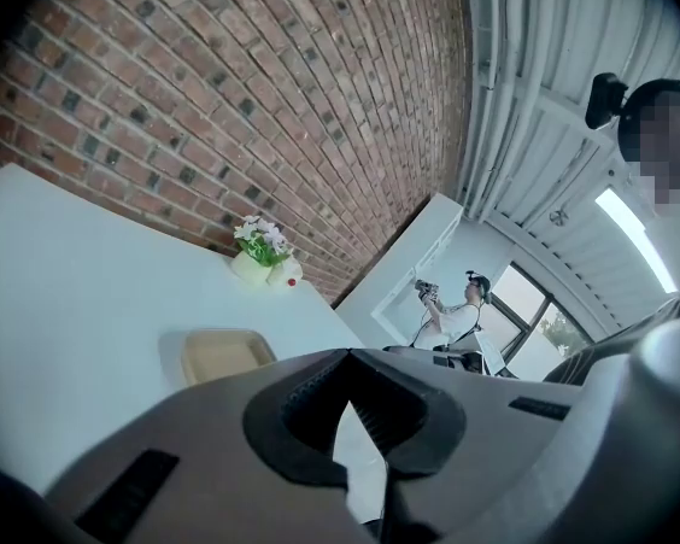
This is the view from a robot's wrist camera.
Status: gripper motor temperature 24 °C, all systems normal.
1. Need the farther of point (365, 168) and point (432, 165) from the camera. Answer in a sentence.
Point (432, 165) is further.
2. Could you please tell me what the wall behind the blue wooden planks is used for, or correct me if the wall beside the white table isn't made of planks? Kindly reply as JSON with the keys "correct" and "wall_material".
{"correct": false, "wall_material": "reddish-brown brick, not blue wooden planks"}
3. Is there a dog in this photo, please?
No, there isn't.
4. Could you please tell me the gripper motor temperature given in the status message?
The gripper motor temperature is 24 °C.
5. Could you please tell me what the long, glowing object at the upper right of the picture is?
A ceiling light.
